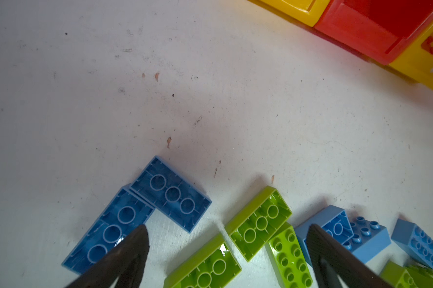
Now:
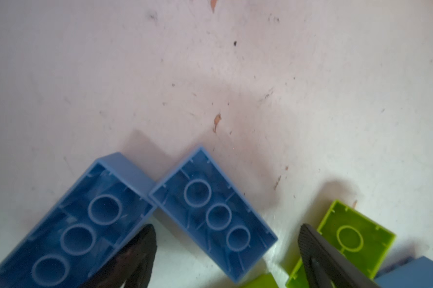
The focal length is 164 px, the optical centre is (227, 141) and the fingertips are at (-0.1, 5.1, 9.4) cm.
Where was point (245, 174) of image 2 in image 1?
[192, 170]
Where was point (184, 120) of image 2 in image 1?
[148, 144]
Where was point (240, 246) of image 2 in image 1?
[189, 210]
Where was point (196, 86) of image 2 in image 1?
[153, 123]
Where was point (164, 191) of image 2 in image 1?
[138, 185]
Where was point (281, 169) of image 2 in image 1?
[216, 163]
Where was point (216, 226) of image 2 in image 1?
[172, 200]
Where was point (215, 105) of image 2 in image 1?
[166, 132]
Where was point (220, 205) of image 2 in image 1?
[173, 187]
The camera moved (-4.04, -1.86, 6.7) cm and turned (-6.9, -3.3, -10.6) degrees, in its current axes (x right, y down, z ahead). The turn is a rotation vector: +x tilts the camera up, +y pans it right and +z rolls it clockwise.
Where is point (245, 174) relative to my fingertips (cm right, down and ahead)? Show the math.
Same point in image 1: (192, 170)
Lens distortion: small
Corrected for the turn = (192, 170) rotated by (6.9, 3.3, 10.6) degrees = (199, 144)
Disparity in x = 199 - 245 = -46 px
Pixels from centre = 199 - 227 = -28 px
Depth = (focal length * move right - pixels from centre * move ahead) / disparity = (164 * (-4.04) - (-28) * 6.7) / (-46) = (-662.56 - (-187.6)) / (-46) = -474.96 / (-46) = 10.3 cm
Right of the camera ≈ 1.1 cm
Down from the camera ≈ 1.9 cm
Offset = (right, down, depth) - fingertips = (1.1, 1.9, 10.3) - (-0.1, 5.1, 9.4) = (1.2, -3.2, 0.9) cm
Would closing now pinch that exact spot? no
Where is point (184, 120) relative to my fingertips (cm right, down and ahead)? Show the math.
Same point in image 1: (148, 144)
Lens distortion: small
Corrected for the turn = (148, 144) rotated by (6.9, 3.3, 10.6) degrees = (161, 111)
Disparity in x = 161 - 184 = -23 px
Pixels from centre = 161 - 227 = -66 px
Depth = (focal length * move right - pixels from centre * move ahead) / disparity = (164 * (-4.04) - (-66) * 6.7) / (-23) = (-662.56 - (-442.2)) / (-23) = -220.36 / (-23) = 9.6 cm
Right of the camera = (x - centre x) * depth / focal length = (184 - 227) * 9.6 / 164 = -2.5 cm
Down from the camera = (y - centre y) * depth / focal length = (120 - 141) * 9.6 / 164 = -1.2 cm
Offset = (right, down, depth) - fingertips = (-2.5, -1.2, 9.6) - (-0.1, 5.1, 9.4) = (-2.4, -6.3, 0.2) cm
Would closing now pinch that exact spot? no
